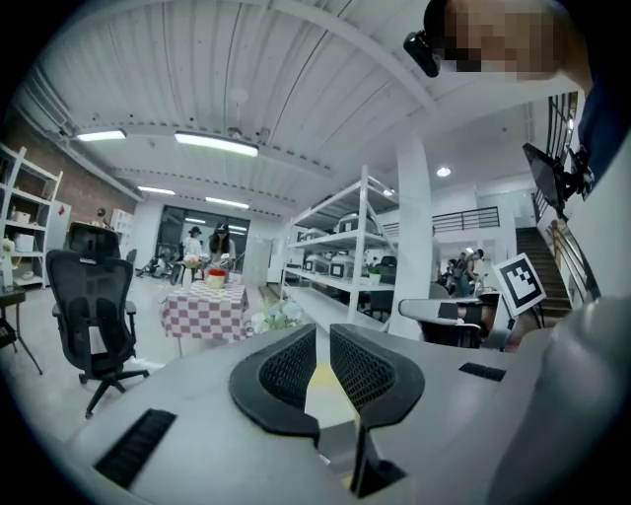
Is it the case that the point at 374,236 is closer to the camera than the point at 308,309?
Yes

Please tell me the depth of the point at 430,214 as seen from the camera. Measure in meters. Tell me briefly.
Roughly 1.2 m.

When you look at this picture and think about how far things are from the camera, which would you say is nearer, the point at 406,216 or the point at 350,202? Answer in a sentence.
The point at 406,216 sits closer.

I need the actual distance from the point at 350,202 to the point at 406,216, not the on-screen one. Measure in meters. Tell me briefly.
Roughly 0.6 m in a straight line.

